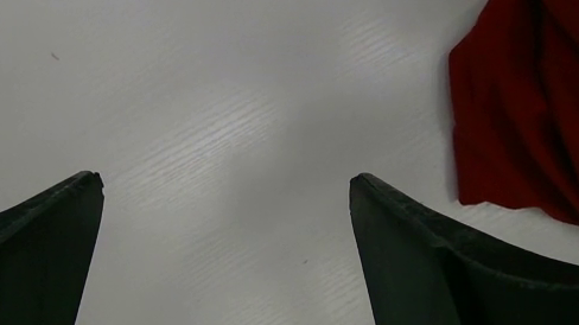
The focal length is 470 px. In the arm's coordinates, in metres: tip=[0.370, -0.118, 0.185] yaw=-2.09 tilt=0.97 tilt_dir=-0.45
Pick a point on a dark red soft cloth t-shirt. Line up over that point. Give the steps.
Dark red soft cloth t-shirt: at (536, 64)
Going straight down, the gripper lands at: (260, 169)
Error right in the picture ≈ 0.168 m
Error up in the picture ≈ 0.063 m
Picture right, in the arm's axes = (cos(yaw), sin(yaw)) = (cos(-2.09), sin(-2.09)) = (-0.496, -0.868)
Picture up, in the arm's axes = (-sin(yaw), cos(yaw)) = (0.868, -0.496)
Move = error right × picture right + error up × picture up = 0.168 × (-0.496, -0.868) + 0.063 × (0.868, -0.496) = (-0.029, -0.177) m
Target = tip + move = (0.370, -0.118) + (-0.029, -0.177) = (0.341, -0.295) m
Length of the move = √((-0.029)² + (-0.177)²) = 0.179 m
Already lined up (within 0.02 m)? 0.179 ≥ 0.02, so no
